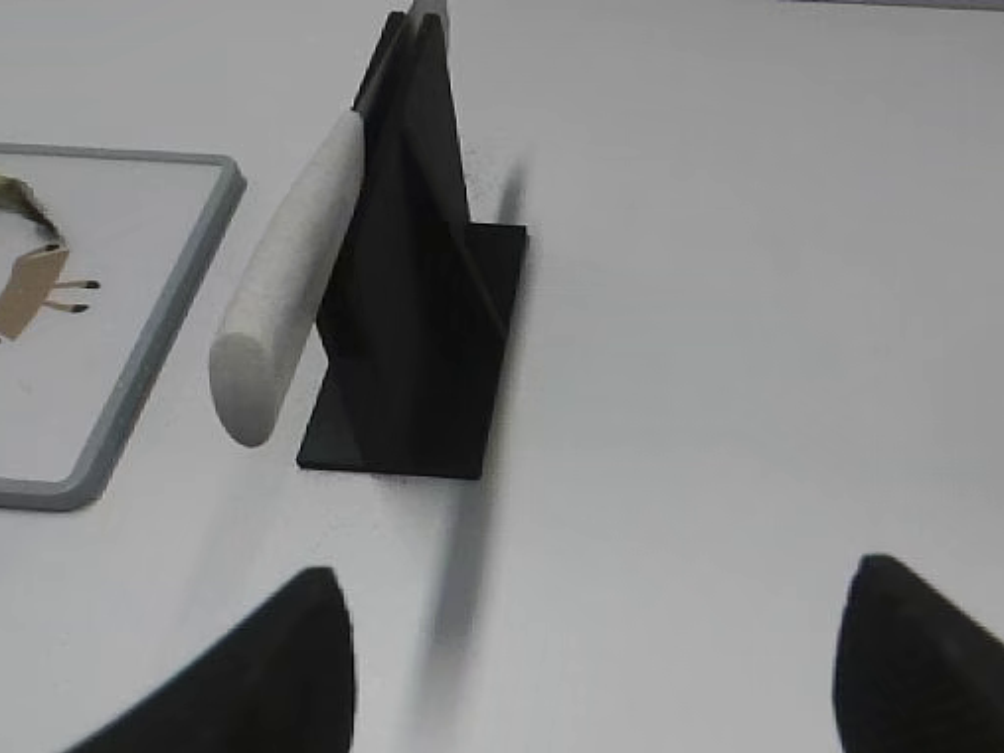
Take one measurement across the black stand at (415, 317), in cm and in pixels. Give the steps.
Actual span ≈ 17.0 cm
Endpoints: (387, 474), (453, 108)
Span in the image = sqrt((453 - 387)^2 + (474 - 108)^2) = 372 px
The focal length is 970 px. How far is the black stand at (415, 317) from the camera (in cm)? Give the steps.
Depth = focal length * actual span / span in the image = 970 * 17.0 / 372 = 44.3 cm
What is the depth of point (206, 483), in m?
0.412
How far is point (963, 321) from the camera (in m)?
0.470
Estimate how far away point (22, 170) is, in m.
0.522
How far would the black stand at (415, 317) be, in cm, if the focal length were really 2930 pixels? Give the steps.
Depth = focal length * actual span / span in the image = 2930 * 17.0 / 372 = 133.9 cm
